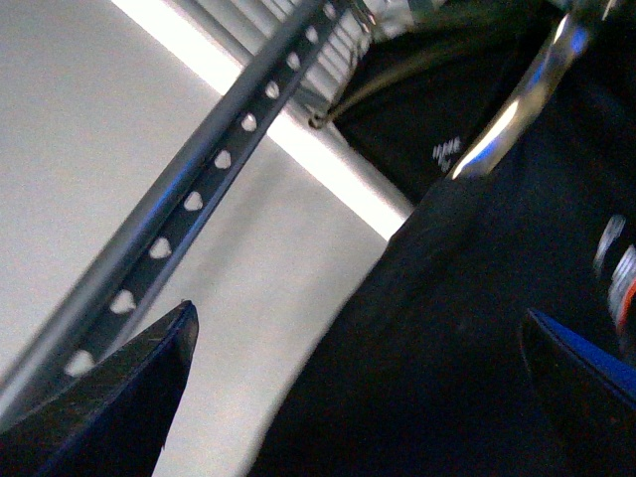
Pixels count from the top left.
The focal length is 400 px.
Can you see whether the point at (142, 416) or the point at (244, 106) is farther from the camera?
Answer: The point at (244, 106), by depth.
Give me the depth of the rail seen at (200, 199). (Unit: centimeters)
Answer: The rail seen at (200, 199) sits about 40.1 centimeters away.
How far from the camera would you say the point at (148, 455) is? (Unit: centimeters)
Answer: Approximately 8.1 centimeters.
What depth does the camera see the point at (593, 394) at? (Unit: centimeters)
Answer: The camera is 7.6 centimeters from the point at (593, 394).
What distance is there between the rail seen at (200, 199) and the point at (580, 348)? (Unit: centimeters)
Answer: I'd say 36.9 centimeters.
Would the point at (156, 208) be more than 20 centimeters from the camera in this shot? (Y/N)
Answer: Y.
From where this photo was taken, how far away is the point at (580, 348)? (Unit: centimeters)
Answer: Maybe 8.3 centimeters.
